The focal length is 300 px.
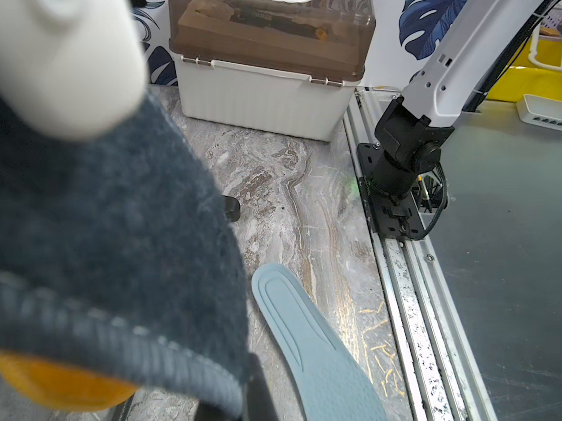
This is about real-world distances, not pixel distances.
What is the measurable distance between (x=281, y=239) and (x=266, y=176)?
0.122m

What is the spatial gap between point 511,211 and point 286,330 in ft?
1.463

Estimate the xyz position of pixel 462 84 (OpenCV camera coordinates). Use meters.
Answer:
(0.209, -0.139, 0.383)

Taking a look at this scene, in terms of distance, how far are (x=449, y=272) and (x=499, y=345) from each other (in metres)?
0.096

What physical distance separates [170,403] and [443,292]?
37.6cm

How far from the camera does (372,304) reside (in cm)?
42.5

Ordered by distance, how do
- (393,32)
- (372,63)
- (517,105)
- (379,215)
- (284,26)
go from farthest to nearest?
(517,105)
(372,63)
(393,32)
(379,215)
(284,26)

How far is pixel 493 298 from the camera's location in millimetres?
461

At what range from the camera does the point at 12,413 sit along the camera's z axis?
27.8cm

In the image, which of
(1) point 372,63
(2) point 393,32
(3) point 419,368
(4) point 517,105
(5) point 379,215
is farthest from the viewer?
(4) point 517,105

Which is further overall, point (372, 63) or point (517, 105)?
point (517, 105)

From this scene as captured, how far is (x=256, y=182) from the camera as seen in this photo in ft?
1.702

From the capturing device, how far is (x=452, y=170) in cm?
61.2

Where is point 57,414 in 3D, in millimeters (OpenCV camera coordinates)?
(-230, 198, 285)

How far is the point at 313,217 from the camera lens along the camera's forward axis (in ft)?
1.621

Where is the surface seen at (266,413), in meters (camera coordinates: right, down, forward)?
(-0.004, 0.043, 0.069)

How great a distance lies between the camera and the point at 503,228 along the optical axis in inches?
21.39

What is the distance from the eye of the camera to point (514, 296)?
46.8 cm

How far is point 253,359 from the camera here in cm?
9.3

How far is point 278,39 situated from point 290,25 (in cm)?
2.4

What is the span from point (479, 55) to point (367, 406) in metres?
0.380

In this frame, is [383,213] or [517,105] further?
[517,105]

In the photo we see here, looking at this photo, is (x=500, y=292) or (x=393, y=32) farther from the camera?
(x=393, y=32)
